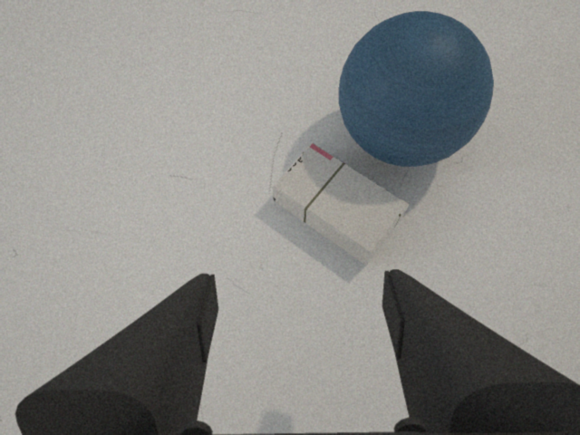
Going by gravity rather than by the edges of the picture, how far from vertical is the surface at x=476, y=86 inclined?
41 deg
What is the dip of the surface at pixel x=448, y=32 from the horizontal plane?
10 deg
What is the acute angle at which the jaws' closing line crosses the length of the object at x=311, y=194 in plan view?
39 deg
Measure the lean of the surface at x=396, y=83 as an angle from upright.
52 deg
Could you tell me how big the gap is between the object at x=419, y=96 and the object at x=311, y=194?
0.9 cm
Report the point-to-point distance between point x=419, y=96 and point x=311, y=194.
5.8 cm
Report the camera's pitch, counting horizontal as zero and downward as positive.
66 deg
